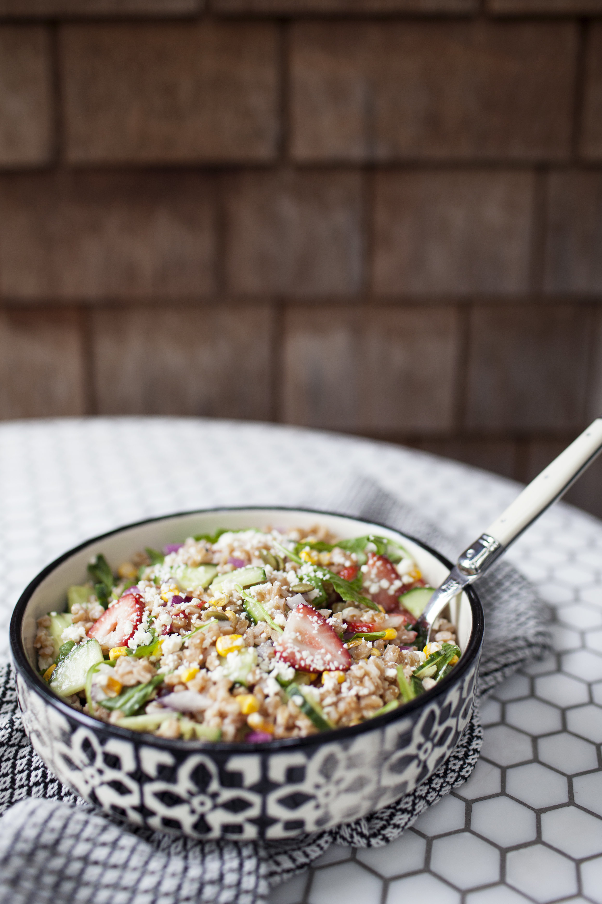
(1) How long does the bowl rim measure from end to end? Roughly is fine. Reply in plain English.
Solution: The maximum extent of the bowl rim is roughly 0.20 meters.
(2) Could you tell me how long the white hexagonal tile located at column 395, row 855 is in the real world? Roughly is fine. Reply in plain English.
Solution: From one end to the other, the white hexagonal tile located at column 395, row 855 is roughly 0.03 meters.
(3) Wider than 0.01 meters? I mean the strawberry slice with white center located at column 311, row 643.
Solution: Yes
